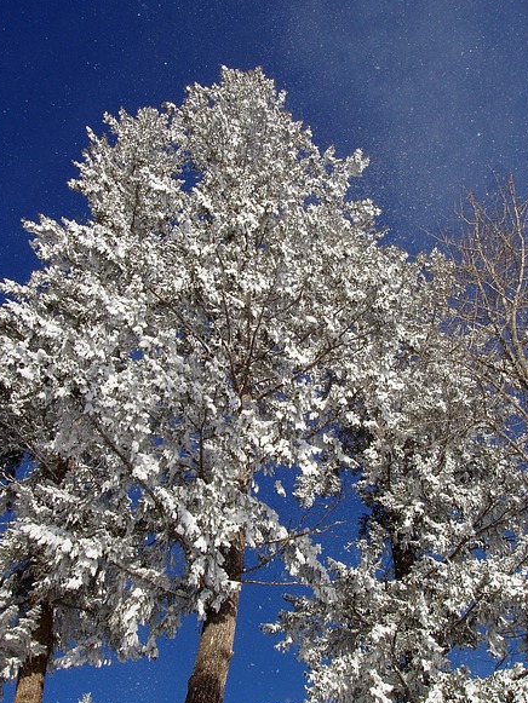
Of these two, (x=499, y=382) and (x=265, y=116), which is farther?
(x=265, y=116)

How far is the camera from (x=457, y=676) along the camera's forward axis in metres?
7.54

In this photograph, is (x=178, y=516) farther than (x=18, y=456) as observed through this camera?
No

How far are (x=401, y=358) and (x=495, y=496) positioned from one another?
3568 mm

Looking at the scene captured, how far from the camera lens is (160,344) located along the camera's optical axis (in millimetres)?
6734

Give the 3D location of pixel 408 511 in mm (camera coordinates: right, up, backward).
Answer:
(2564, -2831, -9610)

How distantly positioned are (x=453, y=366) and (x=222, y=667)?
682 cm

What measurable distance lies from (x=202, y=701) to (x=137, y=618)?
1.14 metres

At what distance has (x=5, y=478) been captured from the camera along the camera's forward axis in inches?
400

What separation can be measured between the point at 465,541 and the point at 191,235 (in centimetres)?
673

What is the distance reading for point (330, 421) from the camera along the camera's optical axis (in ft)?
27.2

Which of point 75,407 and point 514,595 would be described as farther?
point 514,595

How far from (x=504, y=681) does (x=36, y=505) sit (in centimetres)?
694

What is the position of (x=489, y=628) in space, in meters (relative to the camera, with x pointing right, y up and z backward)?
(3.56, -4.36, -8.49)

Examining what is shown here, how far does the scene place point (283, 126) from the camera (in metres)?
12.9

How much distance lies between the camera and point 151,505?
6.66 m

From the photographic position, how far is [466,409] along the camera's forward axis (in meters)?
10.4

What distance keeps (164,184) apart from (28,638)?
7254 mm

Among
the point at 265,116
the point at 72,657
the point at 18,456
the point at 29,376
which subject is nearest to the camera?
the point at 29,376

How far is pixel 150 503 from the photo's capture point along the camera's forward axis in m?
6.63

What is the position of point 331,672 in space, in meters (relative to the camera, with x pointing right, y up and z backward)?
(0.93, -4.42, -7.46)

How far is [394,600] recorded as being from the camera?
27.5ft

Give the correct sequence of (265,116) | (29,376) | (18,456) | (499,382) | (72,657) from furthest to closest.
1. (265,116)
2. (18,456)
3. (499,382)
4. (72,657)
5. (29,376)
